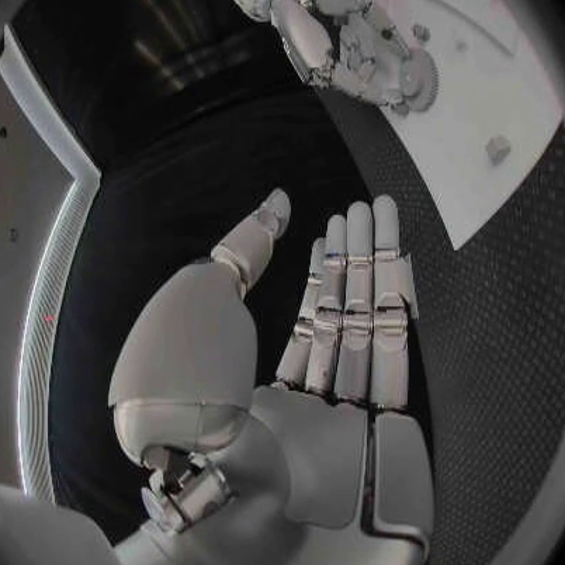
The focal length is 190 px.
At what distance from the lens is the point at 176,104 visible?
3.311ft

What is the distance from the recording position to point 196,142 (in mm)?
1092

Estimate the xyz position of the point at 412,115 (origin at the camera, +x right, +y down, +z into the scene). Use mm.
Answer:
(171, -167, 177)

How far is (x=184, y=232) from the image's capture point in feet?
2.787

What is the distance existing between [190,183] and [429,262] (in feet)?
3.698

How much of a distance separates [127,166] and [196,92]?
81.9cm

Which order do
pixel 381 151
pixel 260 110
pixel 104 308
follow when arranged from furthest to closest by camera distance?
pixel 260 110 > pixel 104 308 > pixel 381 151

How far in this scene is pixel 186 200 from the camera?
92.1 centimetres

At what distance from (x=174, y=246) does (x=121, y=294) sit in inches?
15.25

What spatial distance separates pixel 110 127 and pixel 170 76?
2.007 ft

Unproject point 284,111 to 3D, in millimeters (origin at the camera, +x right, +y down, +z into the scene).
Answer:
(31, -902, 1071)

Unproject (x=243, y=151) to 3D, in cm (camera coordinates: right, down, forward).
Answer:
(-21.4, -60.8, 98.5)

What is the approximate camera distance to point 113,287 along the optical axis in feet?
2.671

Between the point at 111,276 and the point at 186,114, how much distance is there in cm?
106.8

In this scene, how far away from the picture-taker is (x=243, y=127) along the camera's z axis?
3.496ft

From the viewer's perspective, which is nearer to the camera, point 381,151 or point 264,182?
point 381,151

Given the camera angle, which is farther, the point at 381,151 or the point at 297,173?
the point at 297,173

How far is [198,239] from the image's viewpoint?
2.706 ft

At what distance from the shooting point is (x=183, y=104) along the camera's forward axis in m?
1.030

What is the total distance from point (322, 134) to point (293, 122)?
225 mm

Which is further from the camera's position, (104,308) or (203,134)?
(203,134)

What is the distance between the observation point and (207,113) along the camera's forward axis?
3.772ft

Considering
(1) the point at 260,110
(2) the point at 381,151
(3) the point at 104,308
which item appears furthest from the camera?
(1) the point at 260,110
